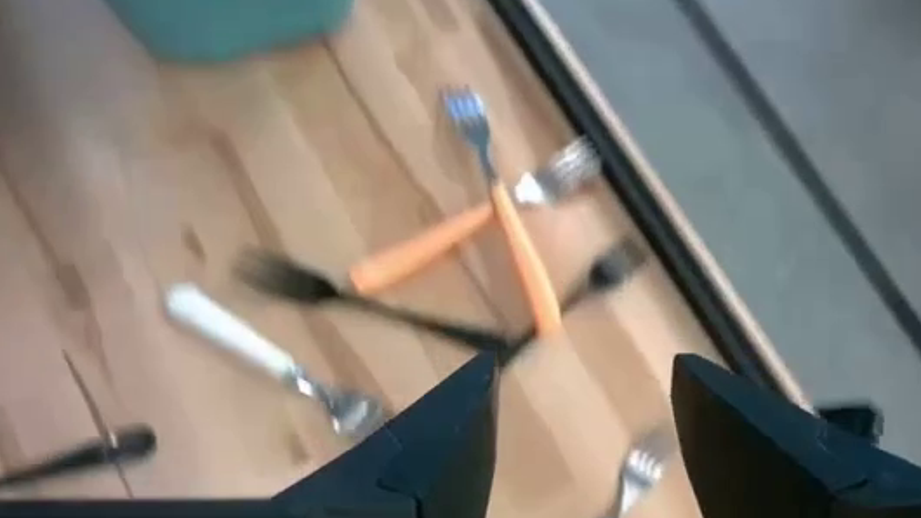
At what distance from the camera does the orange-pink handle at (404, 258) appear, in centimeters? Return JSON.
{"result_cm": 37.2}
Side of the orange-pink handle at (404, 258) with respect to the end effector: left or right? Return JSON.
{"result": "left"}
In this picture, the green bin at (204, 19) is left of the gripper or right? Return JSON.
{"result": "left"}
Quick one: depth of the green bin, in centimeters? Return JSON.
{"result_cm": 34.7}
